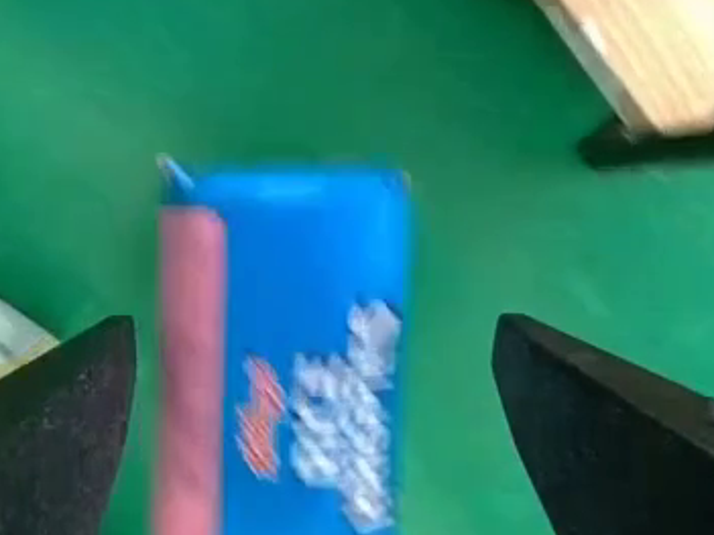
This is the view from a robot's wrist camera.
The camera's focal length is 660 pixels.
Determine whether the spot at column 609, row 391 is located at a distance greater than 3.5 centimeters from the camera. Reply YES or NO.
YES

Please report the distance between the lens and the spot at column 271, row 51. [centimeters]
Around 21.4 centimeters

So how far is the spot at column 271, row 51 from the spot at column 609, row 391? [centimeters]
Around 16.8 centimeters

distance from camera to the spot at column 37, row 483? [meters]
Around 0.067 meters

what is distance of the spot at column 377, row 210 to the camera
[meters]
Around 0.100 meters

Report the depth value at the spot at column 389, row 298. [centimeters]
Around 10.1 centimeters

